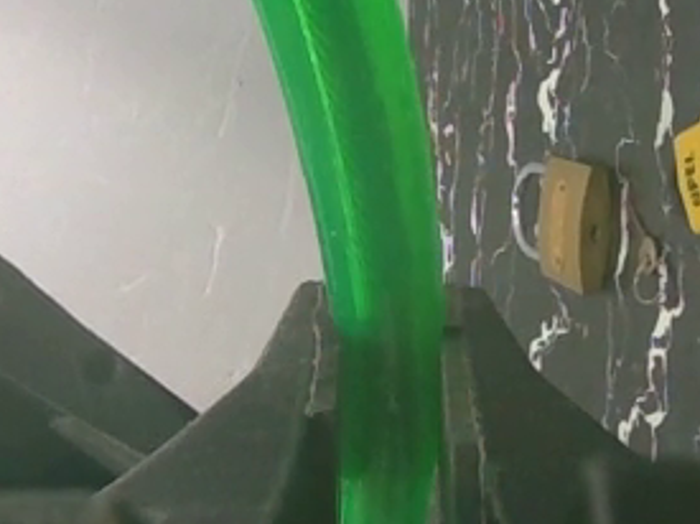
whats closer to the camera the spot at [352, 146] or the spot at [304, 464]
the spot at [304, 464]
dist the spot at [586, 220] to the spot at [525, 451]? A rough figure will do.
~19 inches
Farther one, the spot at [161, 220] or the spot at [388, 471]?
the spot at [161, 220]
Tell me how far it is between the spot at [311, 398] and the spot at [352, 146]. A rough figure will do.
~1 inch
